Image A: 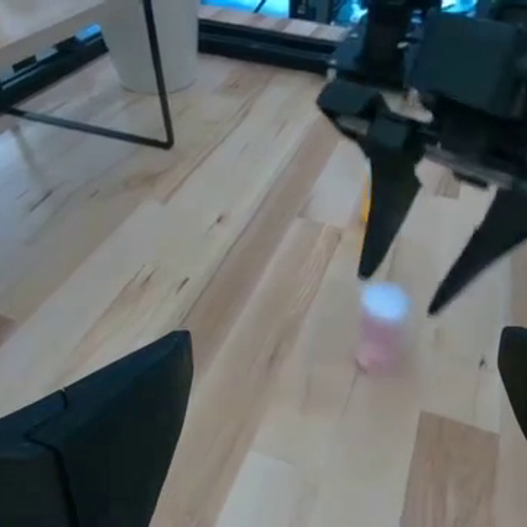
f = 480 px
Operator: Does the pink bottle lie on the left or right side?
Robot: right
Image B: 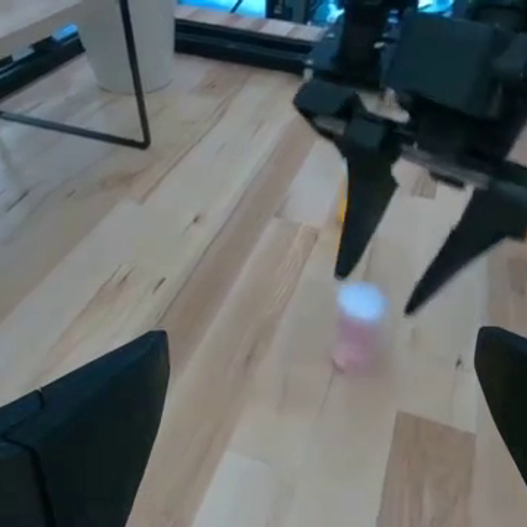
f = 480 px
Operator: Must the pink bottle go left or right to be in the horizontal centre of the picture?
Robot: left
